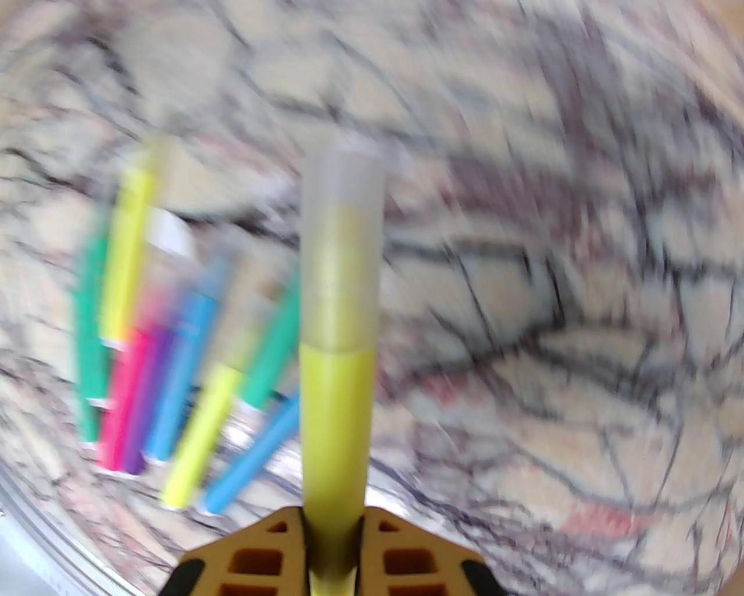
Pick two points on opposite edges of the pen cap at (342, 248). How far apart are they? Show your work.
Physical size ≈ 1.5 cm
Opposite edges: (301, 248), (381, 249)
Apparent size = √((381 − 301)² + (249 − 248)²) = 80 px
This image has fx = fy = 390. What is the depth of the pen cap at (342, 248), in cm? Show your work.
Depth = focal length × physical size ÷ apparent size = 390 × 1.5 ÷ 80 = 7.3 cm
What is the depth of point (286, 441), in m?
0.178
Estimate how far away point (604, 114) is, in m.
0.155
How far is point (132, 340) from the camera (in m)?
0.184
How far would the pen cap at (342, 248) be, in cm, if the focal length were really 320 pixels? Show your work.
Depth = focal length × physical size ÷ apparent size = 320 × 1.5 ÷ 80 = 6.0 cm
